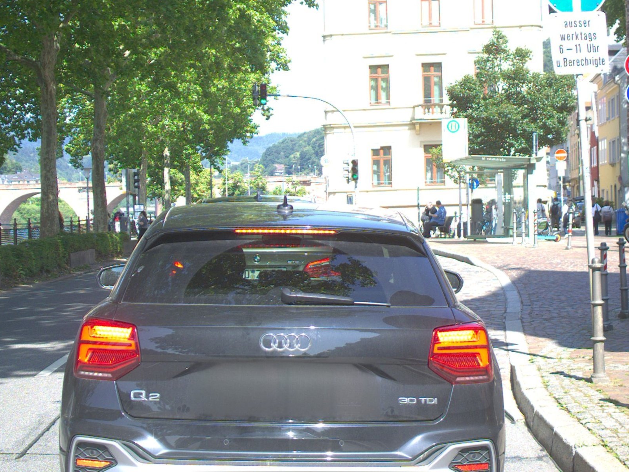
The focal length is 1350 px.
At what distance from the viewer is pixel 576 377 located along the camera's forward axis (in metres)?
10.2

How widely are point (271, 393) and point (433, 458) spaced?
65 centimetres

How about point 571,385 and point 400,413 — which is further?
point 571,385

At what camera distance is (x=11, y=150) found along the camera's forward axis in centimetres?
4863

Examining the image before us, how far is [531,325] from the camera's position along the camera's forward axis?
1523cm

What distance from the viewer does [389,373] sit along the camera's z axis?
195 inches

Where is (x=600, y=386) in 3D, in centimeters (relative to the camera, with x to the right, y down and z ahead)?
(202, 105, 955)

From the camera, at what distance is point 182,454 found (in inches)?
191

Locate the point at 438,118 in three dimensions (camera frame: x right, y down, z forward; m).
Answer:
(6.19, -5.85, 67.55)

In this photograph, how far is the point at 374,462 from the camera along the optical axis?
485 cm

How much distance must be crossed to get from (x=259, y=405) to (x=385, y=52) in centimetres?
6468

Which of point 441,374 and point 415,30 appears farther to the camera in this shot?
point 415,30

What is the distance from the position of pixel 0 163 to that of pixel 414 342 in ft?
160

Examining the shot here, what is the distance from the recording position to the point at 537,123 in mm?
43050

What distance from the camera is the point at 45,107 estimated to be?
1906 inches

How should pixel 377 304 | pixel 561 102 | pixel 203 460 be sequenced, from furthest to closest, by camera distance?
1. pixel 561 102
2. pixel 377 304
3. pixel 203 460

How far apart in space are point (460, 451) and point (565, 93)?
39.5m

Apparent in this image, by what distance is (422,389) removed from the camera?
201 inches

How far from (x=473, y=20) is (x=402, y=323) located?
64695 mm

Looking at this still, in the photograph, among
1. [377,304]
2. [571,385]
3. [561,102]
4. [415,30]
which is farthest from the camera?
[415,30]

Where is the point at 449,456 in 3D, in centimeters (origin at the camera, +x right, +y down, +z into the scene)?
(49, 79, 488)

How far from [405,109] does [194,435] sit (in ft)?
211

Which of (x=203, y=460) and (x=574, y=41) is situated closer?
(x=203, y=460)
